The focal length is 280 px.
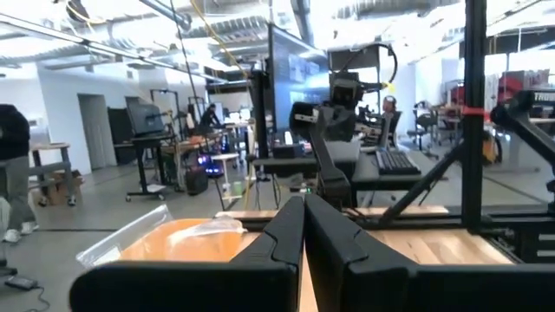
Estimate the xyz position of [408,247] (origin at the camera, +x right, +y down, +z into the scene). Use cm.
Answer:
(31.6, 21.8, 68.8)

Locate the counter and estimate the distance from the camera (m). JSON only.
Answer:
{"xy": [434, 247], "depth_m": 0.678}

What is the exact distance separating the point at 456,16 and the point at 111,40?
5.962 meters

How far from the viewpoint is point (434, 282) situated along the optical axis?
0.035 meters

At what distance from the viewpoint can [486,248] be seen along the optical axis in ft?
2.146

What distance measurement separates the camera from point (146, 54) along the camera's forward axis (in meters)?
5.374

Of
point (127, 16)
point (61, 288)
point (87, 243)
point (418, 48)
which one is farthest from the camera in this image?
point (418, 48)

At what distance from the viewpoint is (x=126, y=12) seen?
14.560ft

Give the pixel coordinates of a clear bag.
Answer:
[131, 233]

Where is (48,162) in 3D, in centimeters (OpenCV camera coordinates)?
(-390.0, 6.2, 467.8)

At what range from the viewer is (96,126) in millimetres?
5892

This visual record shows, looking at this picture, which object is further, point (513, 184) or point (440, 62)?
point (440, 62)

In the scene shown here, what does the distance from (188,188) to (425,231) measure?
415.1 cm

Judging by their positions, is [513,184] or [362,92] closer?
[362,92]

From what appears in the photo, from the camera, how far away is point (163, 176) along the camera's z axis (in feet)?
15.269

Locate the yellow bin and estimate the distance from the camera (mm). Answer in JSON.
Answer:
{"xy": [178, 245], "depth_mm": 600}

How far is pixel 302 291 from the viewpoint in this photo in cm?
54.8

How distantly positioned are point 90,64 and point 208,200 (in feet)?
13.094

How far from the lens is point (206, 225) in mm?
633

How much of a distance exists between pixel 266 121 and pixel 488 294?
51.86 inches
